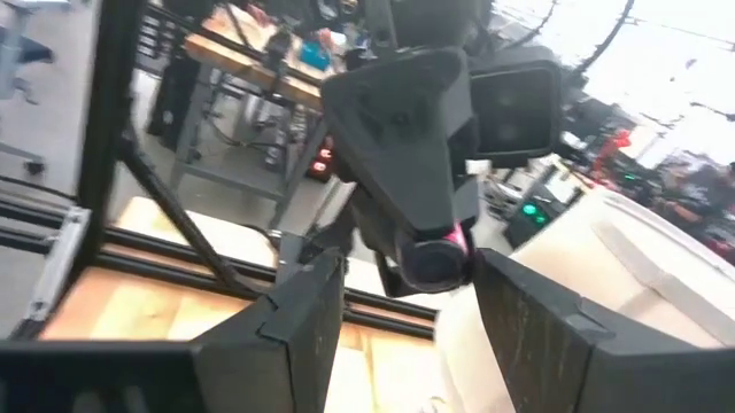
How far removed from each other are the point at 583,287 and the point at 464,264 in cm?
22.3

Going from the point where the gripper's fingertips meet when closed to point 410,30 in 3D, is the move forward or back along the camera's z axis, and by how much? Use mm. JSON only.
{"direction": "forward", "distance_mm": 43}

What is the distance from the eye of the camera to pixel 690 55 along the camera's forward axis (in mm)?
3634

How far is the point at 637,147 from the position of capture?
388.2 cm

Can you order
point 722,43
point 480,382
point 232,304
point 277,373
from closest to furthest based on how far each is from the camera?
1. point 277,373
2. point 480,382
3. point 232,304
4. point 722,43

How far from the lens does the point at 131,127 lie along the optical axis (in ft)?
1.559

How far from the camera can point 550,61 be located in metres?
0.172

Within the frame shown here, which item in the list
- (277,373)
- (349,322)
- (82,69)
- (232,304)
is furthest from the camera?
(82,69)

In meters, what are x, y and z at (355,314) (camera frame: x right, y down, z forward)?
(-0.019, 0.218, 0.731)

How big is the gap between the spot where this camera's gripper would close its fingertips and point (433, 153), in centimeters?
4.0

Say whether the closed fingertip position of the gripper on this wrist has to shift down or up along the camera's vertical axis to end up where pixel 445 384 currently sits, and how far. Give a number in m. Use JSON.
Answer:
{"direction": "down", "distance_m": 0.151}

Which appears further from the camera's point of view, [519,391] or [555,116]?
[555,116]

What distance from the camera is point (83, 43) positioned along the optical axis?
2655 mm

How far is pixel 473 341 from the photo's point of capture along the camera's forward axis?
0.341m

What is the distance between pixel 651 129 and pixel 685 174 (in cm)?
56.2

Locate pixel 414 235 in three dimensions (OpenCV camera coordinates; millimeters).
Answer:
(14, 9, 107)

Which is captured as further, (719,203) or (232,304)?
(719,203)

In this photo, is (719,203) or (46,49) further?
(719,203)

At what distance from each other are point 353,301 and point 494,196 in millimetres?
4117

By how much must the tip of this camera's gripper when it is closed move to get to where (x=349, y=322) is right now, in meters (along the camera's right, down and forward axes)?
(-0.041, 0.215, 0.622)

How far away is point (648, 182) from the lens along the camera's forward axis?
3.810 meters

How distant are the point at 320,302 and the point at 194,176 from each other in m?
2.252

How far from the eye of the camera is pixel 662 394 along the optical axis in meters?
0.044

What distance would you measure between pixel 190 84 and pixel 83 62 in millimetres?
1108

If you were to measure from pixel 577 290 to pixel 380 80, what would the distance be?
0.778 ft

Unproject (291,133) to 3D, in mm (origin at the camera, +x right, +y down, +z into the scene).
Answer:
(-535, -516, 2687)

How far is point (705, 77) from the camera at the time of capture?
3565 mm
